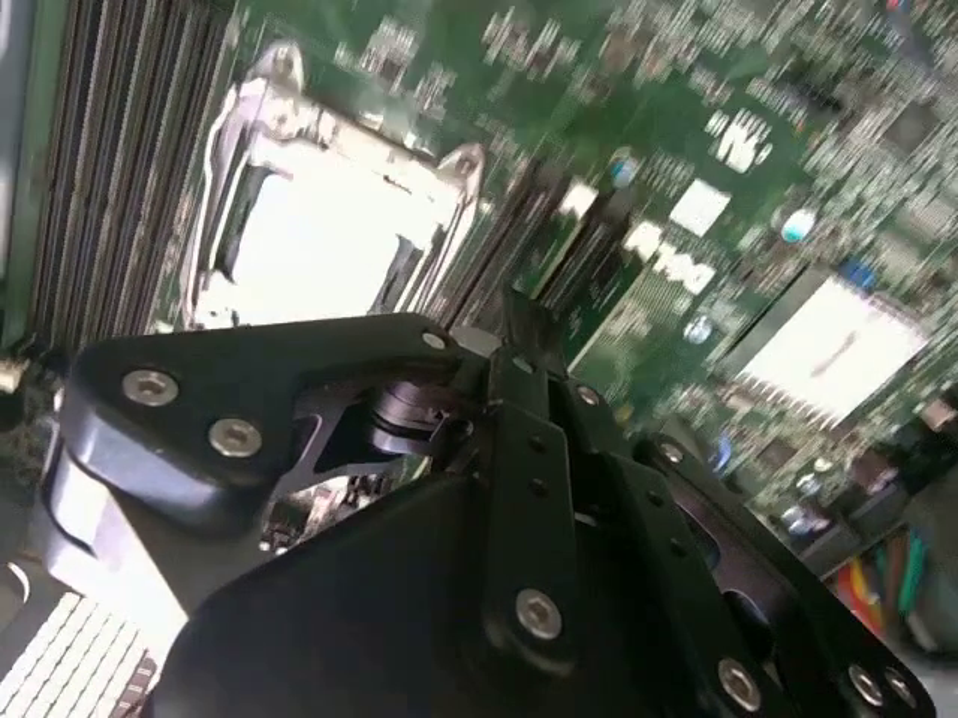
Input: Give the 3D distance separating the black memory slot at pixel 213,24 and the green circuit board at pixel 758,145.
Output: approximately 15.1 cm
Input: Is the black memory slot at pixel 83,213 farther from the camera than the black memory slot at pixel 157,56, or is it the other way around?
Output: the black memory slot at pixel 83,213
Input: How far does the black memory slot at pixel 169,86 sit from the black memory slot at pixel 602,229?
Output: approximately 12.8 cm
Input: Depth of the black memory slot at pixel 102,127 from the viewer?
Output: approximately 16.8 cm
